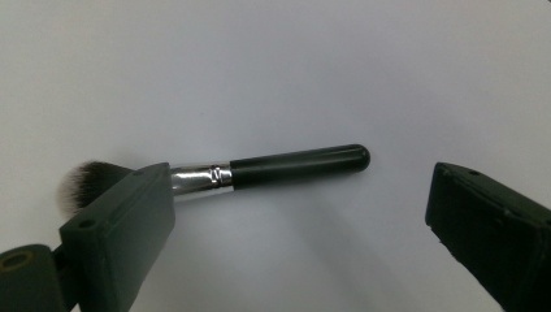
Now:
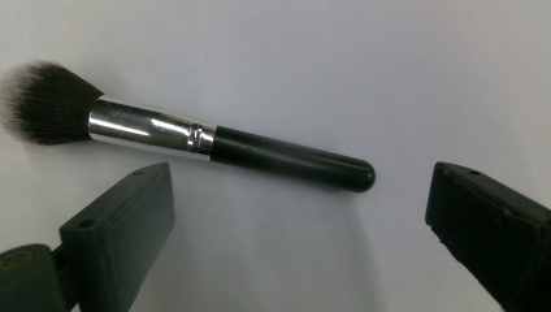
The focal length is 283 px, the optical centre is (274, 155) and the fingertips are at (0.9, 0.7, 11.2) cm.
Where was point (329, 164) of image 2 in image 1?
[327, 157]
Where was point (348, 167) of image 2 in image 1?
[343, 153]
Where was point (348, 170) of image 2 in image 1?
[345, 157]
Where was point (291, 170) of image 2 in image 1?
[300, 173]
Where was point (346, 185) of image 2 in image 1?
[347, 169]
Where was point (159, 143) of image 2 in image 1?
[189, 191]
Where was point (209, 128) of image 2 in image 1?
[224, 164]
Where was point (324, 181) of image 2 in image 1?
[325, 172]
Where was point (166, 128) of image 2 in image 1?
[191, 176]
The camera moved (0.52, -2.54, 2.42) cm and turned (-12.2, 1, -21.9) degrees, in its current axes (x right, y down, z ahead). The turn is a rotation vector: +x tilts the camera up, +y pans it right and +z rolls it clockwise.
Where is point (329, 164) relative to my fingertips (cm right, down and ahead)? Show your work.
Same point in image 1: (327, 157)
Lens distortion: small
With the camera's turn undone = (327, 157) rotated by (12.2, -1, 21.9) degrees = (330, 117)
Shift in y = 117 - 164 = -47 px
Pixels from centre = 117 - 155 = -38 px
Depth = (focal length × move down - pixels from centre × move ahead) / shift = (283 × (-2.54) - (-38) × 2.42) / (-47) = (-718.82 - (-91.96)) / (-47) = -626.86 / (-47) = 13.3 cm
Right of the camera = (x - centre x) × depth / focal length = (329 - 274) × 13.3 / 283 = 2.6 cm
Down from the camera = (y - centre y) × depth / focal length = (164 - 155) × 13.3 / 283 = 0.4 cm
Offset = (right, down, depth) - fingertips = (2.6, 0.4, 13.3) - (0.9, 0.7, 11.2) = (1.7, -0.3, 2.1) cm
If I closed now, would that point be between the fingertips? no
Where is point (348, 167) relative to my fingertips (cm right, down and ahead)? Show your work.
Same point in image 1: (343, 153)
Lens distortion: small
With the camera's turn undone = (343, 153) rotated by (12.2, -1, 21.9) degrees = (346, 119)
Shift in y = 119 - 167 = -48 px
Pixels from centre = 119 - 155 = -36 px
Depth = (focal length × move down - pixels from centre × move ahead) / shift = (283 × (-2.54) - (-36) × 2.42) / (-48) = (-718.82 - (-87.12)) / (-48) = -631.7 / (-48) = 13.2 cm
Right of the camera = (x - centre x) × depth / focal length = (348 - 274) × 13.2 / 283 = 3.5 cm
Down from the camera = (y - centre y) × depth / focal length = (167 - 155) × 13.2 / 283 = 0.6 cm
Offset = (right, down, depth) - fingertips = (3.5, 0.6, 13.2) - (0.9, 0.7, 11.2) = (2.6, -0.1, 2.0) cm
If I closed now, would that point be between the fingertips? no
